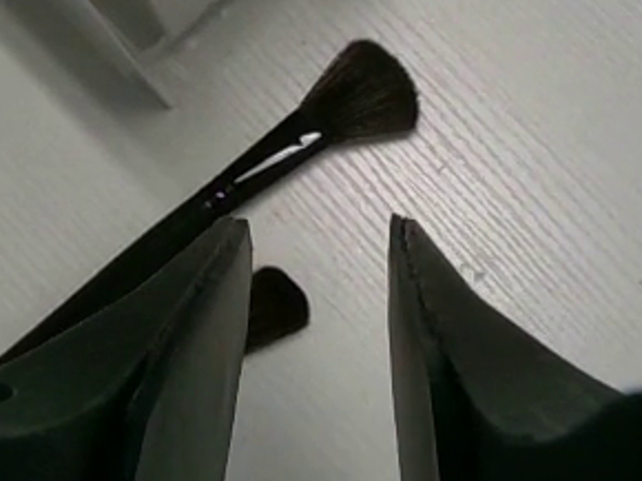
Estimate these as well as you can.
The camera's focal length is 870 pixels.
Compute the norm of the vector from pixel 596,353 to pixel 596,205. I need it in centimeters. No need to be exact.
about 5 cm

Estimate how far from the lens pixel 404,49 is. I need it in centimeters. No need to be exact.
about 32 cm

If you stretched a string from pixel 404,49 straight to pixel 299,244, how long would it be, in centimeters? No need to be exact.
about 8 cm

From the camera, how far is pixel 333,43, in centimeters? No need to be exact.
about 32 cm

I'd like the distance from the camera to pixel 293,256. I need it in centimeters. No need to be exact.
about 31 cm

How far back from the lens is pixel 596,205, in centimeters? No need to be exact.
about 31 cm

